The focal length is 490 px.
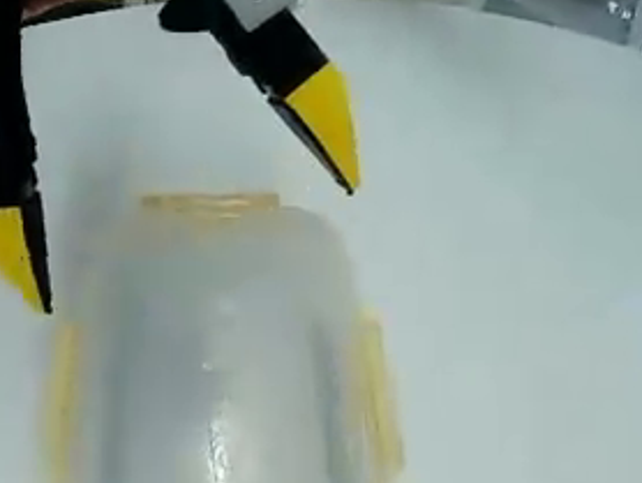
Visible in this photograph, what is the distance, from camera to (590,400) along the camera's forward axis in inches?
9.78

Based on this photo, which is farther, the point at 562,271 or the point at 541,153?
the point at 541,153

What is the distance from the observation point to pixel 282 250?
0.29 metres

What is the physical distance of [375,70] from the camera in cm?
44.8

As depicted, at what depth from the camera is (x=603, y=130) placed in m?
0.46

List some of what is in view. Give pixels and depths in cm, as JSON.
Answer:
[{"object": "container", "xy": [215, 428], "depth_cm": 21.2}, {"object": "tabletop", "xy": [580, 257], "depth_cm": 32.2}]

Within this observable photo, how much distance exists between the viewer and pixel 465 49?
1.697 feet

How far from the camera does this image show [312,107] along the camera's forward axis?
152 millimetres

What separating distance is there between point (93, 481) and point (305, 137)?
0.574 ft

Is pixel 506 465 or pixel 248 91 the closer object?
pixel 506 465

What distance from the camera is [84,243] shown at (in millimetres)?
273

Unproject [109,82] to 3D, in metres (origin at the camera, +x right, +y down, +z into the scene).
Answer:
(-0.184, -0.150, 0.396)

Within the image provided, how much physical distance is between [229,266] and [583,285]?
0.787 feet

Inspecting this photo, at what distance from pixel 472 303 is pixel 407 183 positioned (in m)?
0.10

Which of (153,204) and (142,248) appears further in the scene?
(153,204)

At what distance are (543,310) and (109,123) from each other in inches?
13.52

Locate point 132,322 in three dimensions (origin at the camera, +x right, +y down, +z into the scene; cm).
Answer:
(-10.0, 4.3, 24.3)

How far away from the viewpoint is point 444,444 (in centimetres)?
22.3
